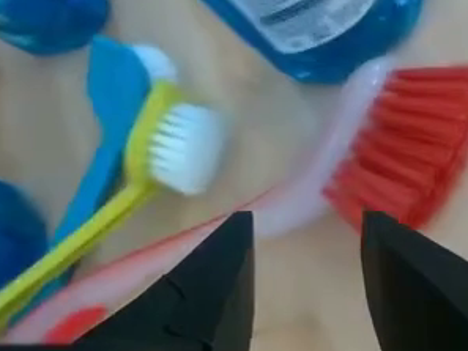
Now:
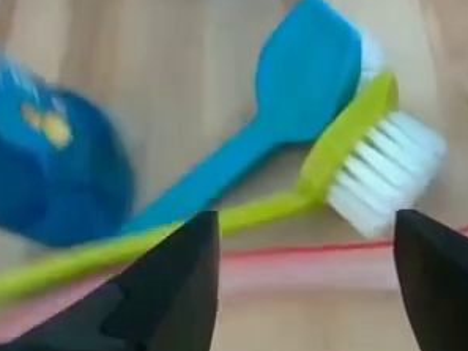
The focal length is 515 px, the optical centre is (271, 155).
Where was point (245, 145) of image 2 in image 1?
[103, 165]
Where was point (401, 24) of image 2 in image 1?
[188, 39]
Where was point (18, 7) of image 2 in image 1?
out of view
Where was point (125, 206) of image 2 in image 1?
[41, 242]
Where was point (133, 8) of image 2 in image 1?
[8, 97]
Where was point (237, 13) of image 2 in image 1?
[81, 72]
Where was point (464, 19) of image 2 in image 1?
hidden
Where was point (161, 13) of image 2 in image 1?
[29, 93]
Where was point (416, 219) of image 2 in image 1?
on the gripper
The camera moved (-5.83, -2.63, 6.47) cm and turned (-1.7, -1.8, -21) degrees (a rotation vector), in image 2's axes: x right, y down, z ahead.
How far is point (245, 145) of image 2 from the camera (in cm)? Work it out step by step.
In image 1: (103, 165)
Lens distortion: small
Corrected for the turn = (103, 165) rotated by (1.7, 1.8, 21) degrees = (130, 93)
Parallax in x = 130 - 245 = -115 px
Pixels from centre = 130 - 271 = -141 px
Depth = (focal length * move right - pixels from centre * move ahead) / parallax = (515 * (-5.83) - (-141) * 6.47) / (-115) = (-3002.45 - (-912.27)) / (-115) = -2090.18 / (-115) = 18.2 cm
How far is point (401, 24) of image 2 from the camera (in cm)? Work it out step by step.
In image 1: (188, 39)
Lens distortion: small
Corrected for the turn = (188, 39) rotated by (1.7, 1.8, 21) degrees = (254, 4)
Parallax in x = 254 - 401 = -147 px
Pixels from centre = 254 - 271 = -17 px
Depth = (focal length * move right - pixels from centre * move ahead) / parallax = (515 * (-5.83) - (-17) * 6.47) / (-147) = (-3002.45 - (-109.99)) / (-147) = -2892.46 / (-147) = 19.7 cm
